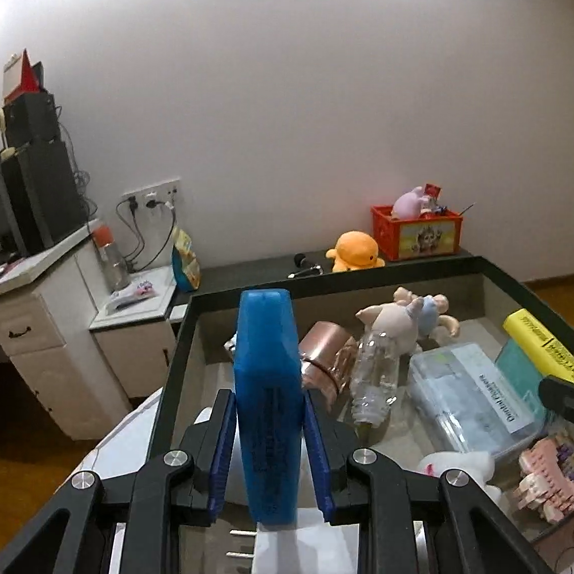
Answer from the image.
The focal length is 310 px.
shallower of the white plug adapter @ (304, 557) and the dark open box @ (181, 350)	The white plug adapter
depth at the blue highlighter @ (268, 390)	10 centimeters
